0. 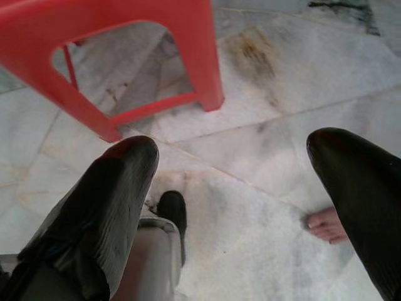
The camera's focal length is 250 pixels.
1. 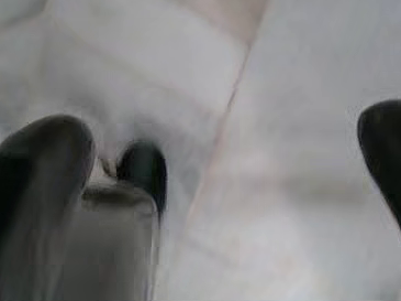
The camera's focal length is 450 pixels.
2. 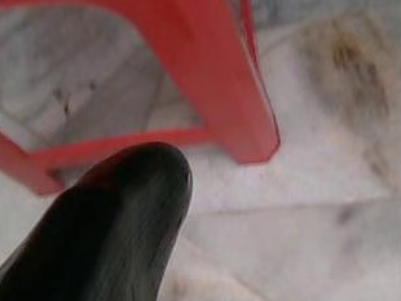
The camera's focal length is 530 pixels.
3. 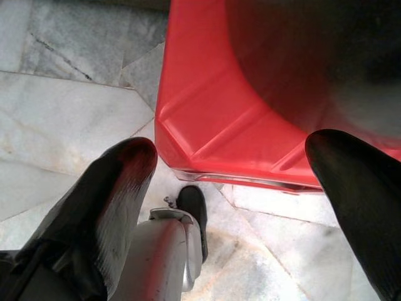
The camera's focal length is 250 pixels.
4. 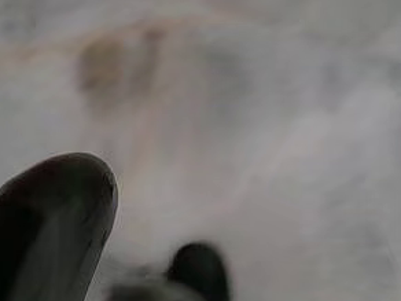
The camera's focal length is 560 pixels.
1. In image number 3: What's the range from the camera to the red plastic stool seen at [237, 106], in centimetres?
21.9 centimeters.
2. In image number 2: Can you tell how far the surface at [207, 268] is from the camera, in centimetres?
It's about 65.2 centimeters away.
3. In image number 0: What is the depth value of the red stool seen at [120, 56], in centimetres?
About 68.9 centimeters from the camera.
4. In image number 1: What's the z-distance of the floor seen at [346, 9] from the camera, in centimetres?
63.7 centimeters from the camera.
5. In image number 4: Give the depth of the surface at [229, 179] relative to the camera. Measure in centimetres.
I'd say 64.2 centimeters.
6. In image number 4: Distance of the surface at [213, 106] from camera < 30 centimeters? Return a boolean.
false
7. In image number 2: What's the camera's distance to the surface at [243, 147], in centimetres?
Its depth is about 59.9 centimeters.
